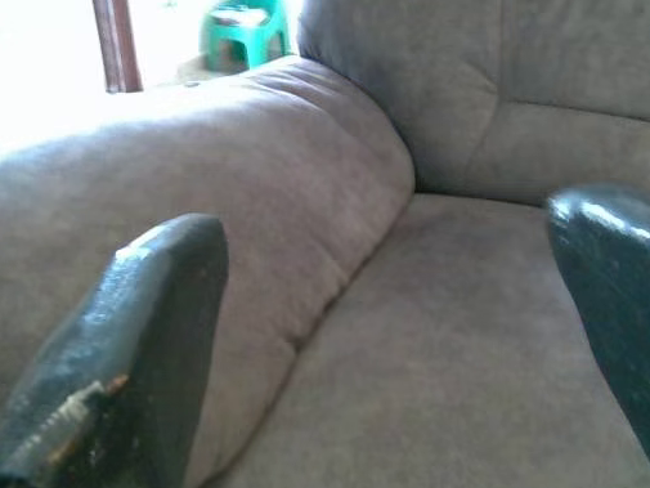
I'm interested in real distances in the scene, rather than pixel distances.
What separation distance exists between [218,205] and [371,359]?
15.4cm

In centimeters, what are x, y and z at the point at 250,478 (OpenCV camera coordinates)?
(-4.5, 14.2, 31.5)

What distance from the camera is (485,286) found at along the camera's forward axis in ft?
1.460

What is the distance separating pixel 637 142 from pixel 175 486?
0.636 metres

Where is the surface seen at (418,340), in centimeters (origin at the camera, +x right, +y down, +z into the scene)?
(7.0, 7.2, 38.7)

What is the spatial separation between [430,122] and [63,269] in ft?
1.545

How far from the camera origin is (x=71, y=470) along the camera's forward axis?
0.054 metres

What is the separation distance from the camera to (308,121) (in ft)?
1.711

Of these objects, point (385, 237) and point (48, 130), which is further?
point (385, 237)

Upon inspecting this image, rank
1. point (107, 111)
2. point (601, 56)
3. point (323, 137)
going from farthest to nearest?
point (601, 56), point (323, 137), point (107, 111)

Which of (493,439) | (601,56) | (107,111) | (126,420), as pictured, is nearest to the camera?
(126,420)

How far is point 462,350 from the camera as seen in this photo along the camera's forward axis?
0.376m

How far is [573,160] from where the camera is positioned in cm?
58.8

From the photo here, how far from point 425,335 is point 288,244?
12.4 centimetres

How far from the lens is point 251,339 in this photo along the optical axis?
12.60 inches

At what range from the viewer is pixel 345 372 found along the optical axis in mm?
365

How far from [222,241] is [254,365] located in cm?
23.4

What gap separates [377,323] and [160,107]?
0.267 metres

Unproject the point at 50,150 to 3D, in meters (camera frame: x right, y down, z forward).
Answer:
(-0.188, -0.065, 0.351)

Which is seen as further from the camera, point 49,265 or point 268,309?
point 268,309

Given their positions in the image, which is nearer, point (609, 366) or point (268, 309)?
point (609, 366)

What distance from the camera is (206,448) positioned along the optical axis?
0.284 metres

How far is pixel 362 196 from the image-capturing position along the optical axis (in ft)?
1.677
